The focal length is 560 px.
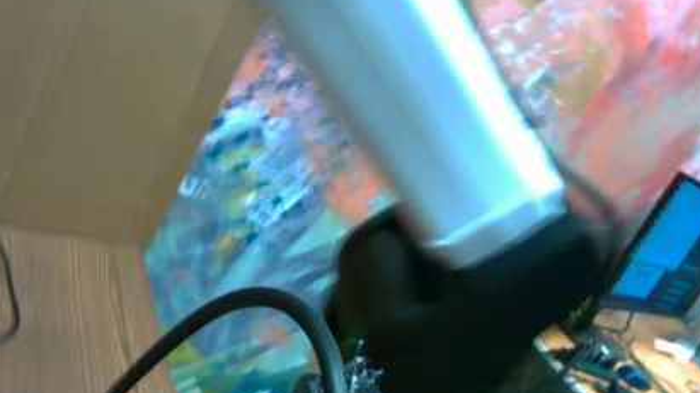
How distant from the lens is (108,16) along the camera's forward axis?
640 mm

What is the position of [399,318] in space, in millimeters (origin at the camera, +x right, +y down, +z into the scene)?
(21, 51, 232)

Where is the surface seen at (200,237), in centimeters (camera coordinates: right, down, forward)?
(-24.5, 6.7, 90.0)

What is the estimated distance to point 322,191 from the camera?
0.96 metres

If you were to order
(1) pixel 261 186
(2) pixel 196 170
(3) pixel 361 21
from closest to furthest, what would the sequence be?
(3) pixel 361 21
(2) pixel 196 170
(1) pixel 261 186

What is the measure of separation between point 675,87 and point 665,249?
1.264 ft

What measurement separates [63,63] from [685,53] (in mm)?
1149

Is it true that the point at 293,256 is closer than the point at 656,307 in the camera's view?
Yes

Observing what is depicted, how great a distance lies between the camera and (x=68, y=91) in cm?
67.3

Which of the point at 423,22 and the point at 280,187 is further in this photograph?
the point at 280,187

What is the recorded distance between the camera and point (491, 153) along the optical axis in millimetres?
216

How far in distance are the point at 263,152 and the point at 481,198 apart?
2.227ft

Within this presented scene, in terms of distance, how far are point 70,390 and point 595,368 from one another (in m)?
1.10

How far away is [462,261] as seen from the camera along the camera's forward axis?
0.23 m

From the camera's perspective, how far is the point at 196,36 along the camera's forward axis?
2.294ft

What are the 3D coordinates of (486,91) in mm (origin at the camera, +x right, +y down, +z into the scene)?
(52, -40, 212)

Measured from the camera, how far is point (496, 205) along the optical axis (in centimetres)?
22.1

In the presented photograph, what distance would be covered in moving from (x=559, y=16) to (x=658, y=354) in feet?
3.38

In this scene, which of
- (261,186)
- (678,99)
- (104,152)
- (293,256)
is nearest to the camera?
(104,152)

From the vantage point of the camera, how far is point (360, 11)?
0.19 meters

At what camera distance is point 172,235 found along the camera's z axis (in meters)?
0.88

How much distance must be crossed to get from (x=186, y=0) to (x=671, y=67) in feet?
3.24

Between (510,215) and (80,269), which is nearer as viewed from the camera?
(510,215)
